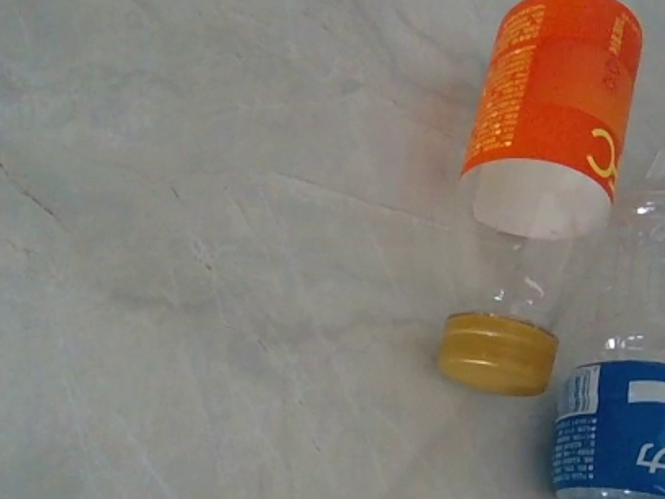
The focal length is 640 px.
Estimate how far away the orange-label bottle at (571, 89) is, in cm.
23.8
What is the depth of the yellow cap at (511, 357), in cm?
22.1
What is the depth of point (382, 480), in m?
0.230
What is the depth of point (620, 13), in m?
0.236
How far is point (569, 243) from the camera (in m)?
0.224
